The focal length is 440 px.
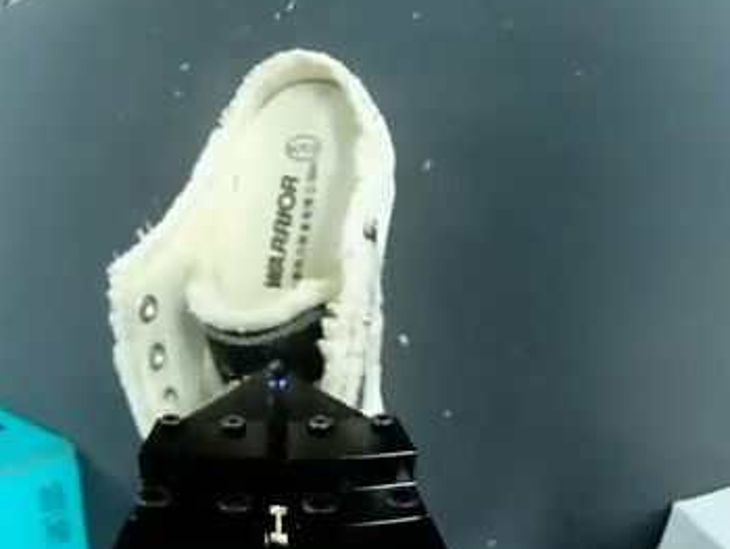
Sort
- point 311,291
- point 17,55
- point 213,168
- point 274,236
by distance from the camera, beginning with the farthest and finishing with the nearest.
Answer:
point 17,55 > point 274,236 > point 213,168 > point 311,291

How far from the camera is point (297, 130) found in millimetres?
190

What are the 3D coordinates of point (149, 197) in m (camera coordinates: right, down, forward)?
(-0.126, -0.044, 0.234)

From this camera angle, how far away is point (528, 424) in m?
0.198

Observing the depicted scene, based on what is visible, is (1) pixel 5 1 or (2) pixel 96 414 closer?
(2) pixel 96 414

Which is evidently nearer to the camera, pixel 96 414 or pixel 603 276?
pixel 603 276

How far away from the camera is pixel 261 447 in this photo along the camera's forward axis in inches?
3.06

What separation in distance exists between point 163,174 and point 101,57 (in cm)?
12.3

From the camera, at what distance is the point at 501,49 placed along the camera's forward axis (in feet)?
0.677

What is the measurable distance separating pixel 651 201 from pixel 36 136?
0.410m

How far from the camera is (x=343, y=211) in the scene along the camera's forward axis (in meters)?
0.183

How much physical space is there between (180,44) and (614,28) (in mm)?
271

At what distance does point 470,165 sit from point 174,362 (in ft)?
0.518

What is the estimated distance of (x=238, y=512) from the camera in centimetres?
6.7

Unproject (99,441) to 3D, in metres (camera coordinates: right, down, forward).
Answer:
(-0.163, 0.114, 0.232)

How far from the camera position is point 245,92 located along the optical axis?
0.177 metres

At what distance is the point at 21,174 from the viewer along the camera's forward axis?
25.6 cm

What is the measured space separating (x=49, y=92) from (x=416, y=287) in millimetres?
307

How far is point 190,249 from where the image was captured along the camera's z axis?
153 mm

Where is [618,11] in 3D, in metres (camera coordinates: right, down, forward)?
(0.160, -0.144, 0.196)

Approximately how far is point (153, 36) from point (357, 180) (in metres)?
0.209

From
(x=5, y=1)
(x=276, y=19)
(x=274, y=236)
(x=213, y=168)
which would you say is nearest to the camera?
(x=213, y=168)

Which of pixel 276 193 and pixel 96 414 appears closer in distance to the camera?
pixel 276 193
